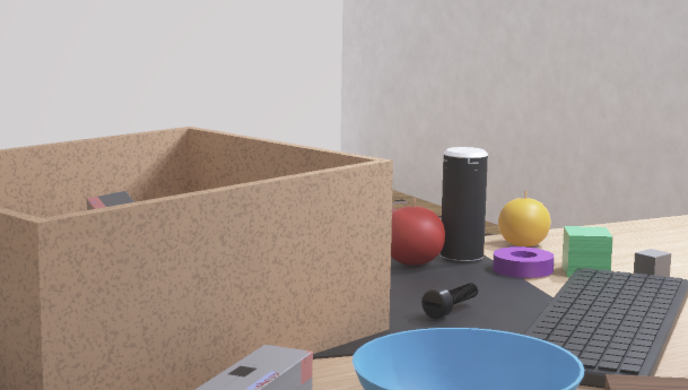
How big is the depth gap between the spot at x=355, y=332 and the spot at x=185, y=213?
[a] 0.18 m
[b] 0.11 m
[a] 0.18 m

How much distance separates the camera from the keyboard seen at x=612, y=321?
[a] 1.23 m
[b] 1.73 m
[a] 1.23 m

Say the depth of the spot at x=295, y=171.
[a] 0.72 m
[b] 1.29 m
[b] 1.29 m

